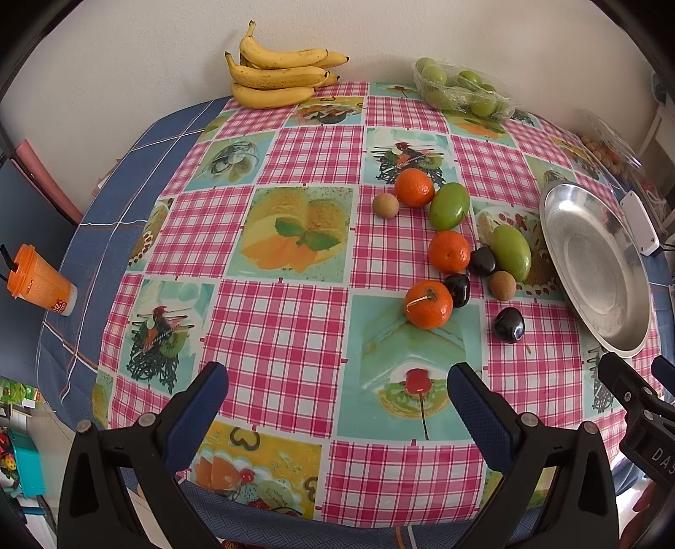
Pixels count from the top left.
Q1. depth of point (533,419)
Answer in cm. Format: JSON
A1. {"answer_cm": 5.9}

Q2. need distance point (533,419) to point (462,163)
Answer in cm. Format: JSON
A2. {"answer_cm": 30.8}

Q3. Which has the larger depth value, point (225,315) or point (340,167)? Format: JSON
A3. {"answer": "point (340,167)"}

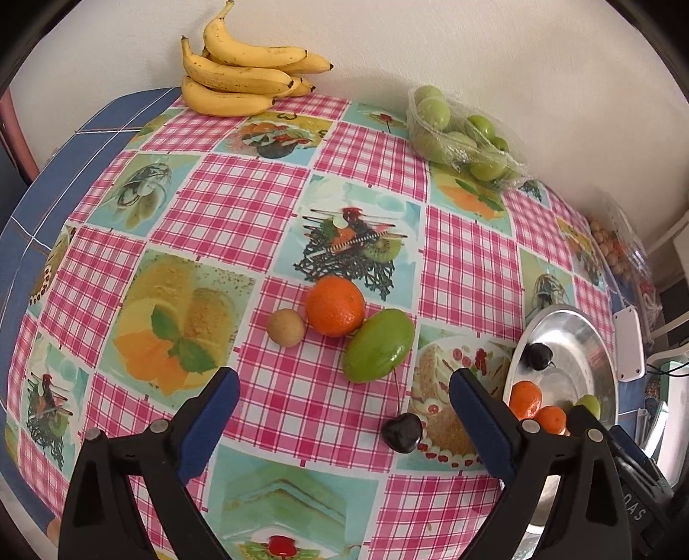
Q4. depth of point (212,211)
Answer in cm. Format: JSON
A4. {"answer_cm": 21.8}

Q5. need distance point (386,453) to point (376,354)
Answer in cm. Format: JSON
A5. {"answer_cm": 7.5}

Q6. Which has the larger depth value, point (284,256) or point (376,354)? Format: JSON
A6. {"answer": "point (284,256)"}

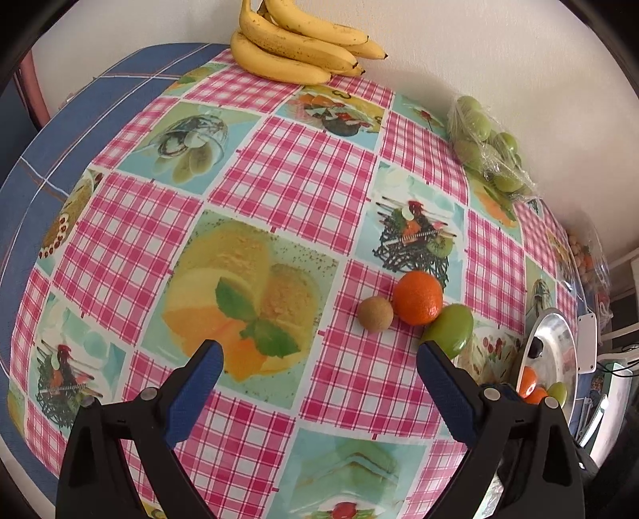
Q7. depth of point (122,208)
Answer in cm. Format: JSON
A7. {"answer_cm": 15.6}

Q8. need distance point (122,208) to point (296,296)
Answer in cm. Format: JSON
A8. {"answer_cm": 17.0}

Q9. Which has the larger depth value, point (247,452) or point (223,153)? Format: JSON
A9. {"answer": "point (223,153)"}

